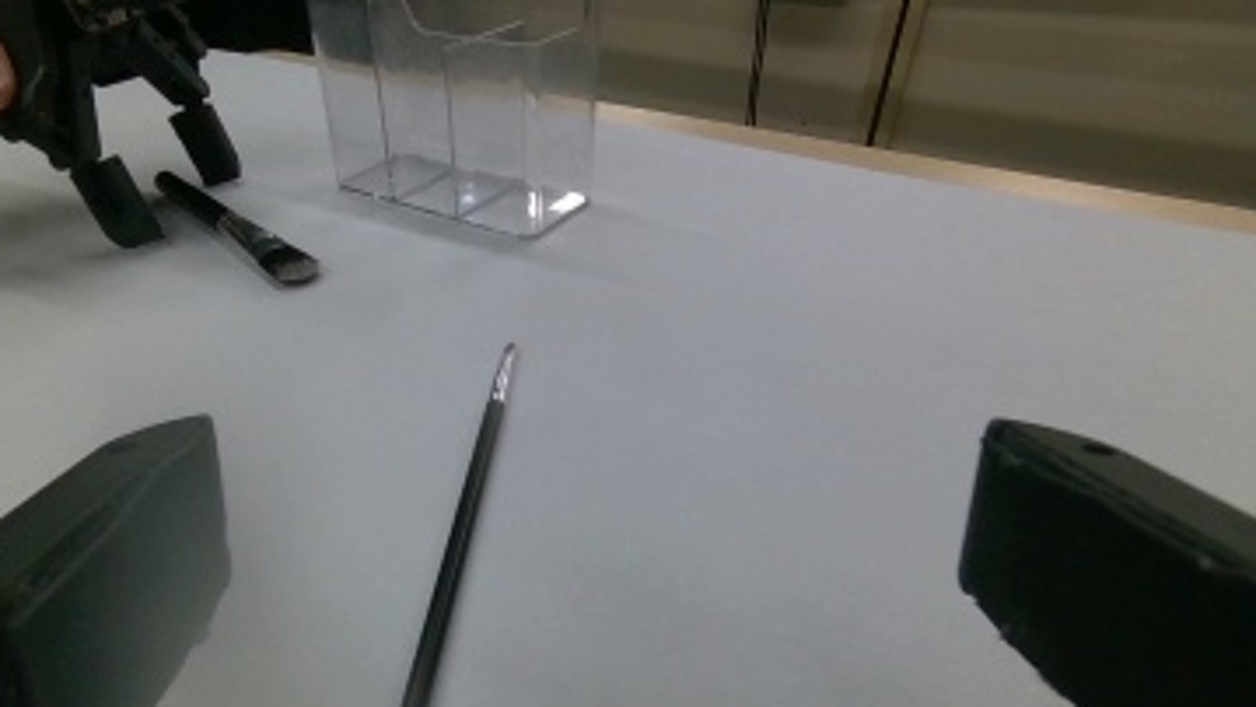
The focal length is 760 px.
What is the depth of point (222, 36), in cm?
115.0
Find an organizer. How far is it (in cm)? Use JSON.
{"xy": [456, 54], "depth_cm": 31.3}
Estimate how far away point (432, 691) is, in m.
0.17
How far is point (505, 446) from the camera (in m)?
0.23
